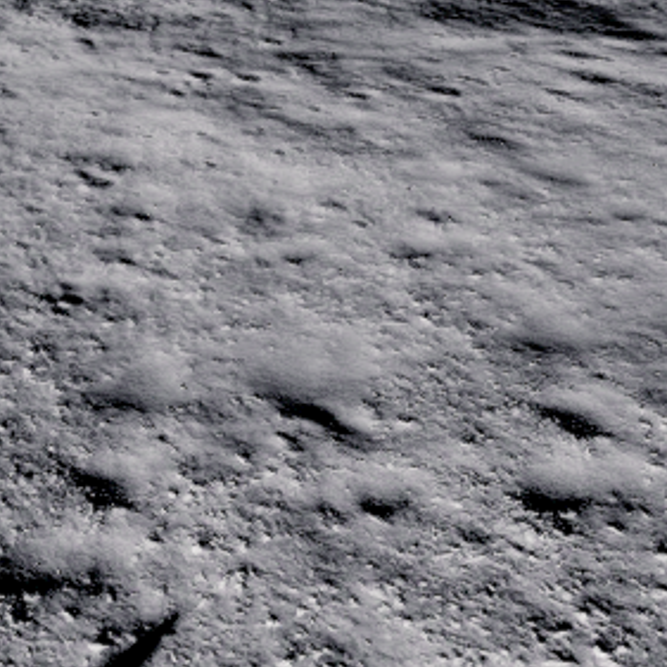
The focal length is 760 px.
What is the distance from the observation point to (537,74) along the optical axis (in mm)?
14513

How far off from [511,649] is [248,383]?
3560 millimetres

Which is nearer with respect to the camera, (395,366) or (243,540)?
(243,540)

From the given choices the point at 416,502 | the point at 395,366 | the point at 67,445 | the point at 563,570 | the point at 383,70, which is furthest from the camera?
the point at 383,70

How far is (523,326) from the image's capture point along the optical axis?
806cm

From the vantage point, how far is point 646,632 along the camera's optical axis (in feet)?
16.4

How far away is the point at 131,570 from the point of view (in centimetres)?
543

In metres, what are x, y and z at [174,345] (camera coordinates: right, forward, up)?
(-1.67, 7.88, -0.17)

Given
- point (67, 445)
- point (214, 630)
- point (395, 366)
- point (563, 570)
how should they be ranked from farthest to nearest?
point (395, 366) → point (67, 445) → point (563, 570) → point (214, 630)

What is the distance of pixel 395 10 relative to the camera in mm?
18367

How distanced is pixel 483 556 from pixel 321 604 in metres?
1.27

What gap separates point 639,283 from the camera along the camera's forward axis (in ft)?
28.6

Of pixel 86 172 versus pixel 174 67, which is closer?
pixel 86 172

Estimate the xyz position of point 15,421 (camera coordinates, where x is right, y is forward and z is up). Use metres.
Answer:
(-3.00, 6.89, -0.85)

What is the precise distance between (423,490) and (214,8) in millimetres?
16087

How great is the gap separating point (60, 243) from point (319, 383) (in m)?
4.45

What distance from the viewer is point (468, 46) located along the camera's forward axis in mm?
16021

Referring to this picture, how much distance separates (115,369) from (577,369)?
14.8ft

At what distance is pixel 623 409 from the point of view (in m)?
6.94

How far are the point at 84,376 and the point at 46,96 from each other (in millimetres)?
8789

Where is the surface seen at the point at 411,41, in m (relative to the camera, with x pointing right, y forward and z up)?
(1.47, 16.42, 5.59)

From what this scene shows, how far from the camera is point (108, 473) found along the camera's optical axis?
6306 millimetres

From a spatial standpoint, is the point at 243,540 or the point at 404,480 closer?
the point at 243,540
